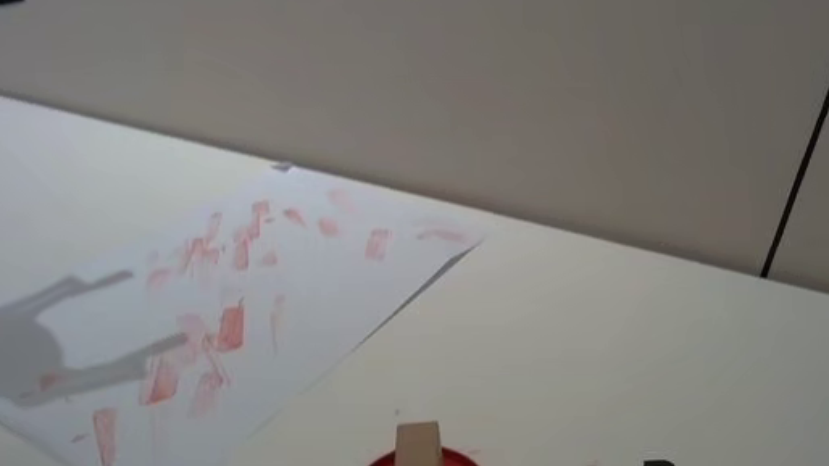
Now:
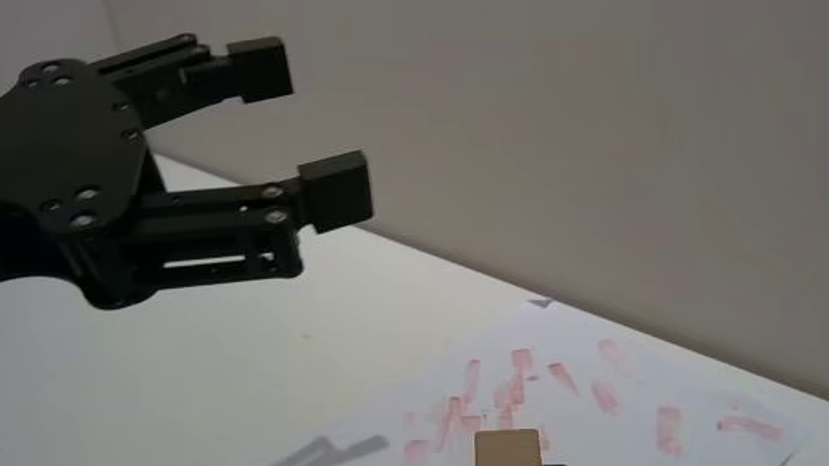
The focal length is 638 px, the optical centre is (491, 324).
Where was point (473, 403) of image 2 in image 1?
[214, 241]
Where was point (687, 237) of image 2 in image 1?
[384, 92]
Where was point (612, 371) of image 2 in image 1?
[337, 210]
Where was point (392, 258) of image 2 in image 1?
[143, 144]
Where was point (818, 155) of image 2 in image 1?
[456, 9]
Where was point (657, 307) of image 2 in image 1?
[375, 159]
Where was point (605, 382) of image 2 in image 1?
[330, 218]
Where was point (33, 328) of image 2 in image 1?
out of view
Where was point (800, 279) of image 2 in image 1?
[468, 116]
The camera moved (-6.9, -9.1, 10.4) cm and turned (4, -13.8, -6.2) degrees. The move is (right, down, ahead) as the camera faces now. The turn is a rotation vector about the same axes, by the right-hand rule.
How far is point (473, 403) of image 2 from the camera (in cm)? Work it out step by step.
In image 1: (214, 241)
Lens distortion: small
Corrected for the turn = (214, 241) rotated by (-4, 13.8, 6.2) degrees = (391, 271)
Shift in y = 271 - 403 = -132 px
Pixels from centre = 271 - 324 = -53 px
Depth = (focal length × move down - pixels from centre × move ahead) / shift = (638 × (-9.1) - (-53) × 10.4) / (-132) = (-5805.8 - (-551.2)) / (-132) = -5254.6 / (-132) = 39.8 cm
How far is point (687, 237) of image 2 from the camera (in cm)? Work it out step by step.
In image 1: (384, 92)
Lens distortion: small
Corrected for the turn = (384, 92) rotated by (-4, 13.8, 6.2) degrees = (562, 141)
Shift in x = 562 - 687 = -125 px
Pixels from centre = 562 - 491 = 71 px
Depth = (focal length × move right - pixels from centre × move ahead) / shift = (638 × (-6.9) - 71 × 10.4) / (-125) = (-4402.2 - 738.4) / (-125) = -5140.6 / (-125) = 41.1 cm
